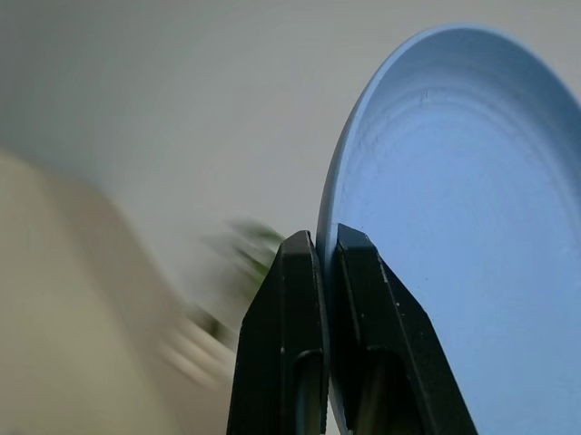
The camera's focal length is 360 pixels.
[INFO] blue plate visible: YES
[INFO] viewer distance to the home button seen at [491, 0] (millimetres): not in view
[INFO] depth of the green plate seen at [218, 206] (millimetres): not visible
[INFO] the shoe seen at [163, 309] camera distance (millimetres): not visible
